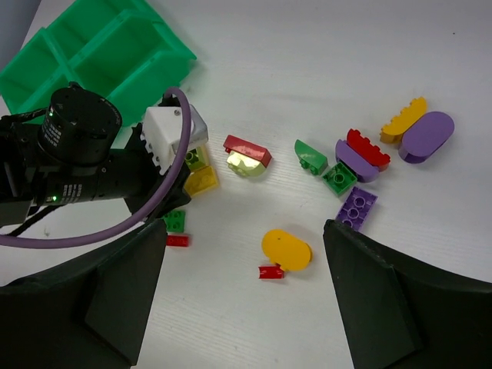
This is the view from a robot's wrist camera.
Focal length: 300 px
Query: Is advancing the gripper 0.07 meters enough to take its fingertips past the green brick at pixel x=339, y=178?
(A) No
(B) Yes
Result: A
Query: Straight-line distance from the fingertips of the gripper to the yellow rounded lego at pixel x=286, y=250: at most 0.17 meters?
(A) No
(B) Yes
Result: A
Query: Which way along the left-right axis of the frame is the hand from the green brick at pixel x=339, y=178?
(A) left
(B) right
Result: A
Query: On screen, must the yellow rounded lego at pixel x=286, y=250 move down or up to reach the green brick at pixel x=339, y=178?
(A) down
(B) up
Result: B
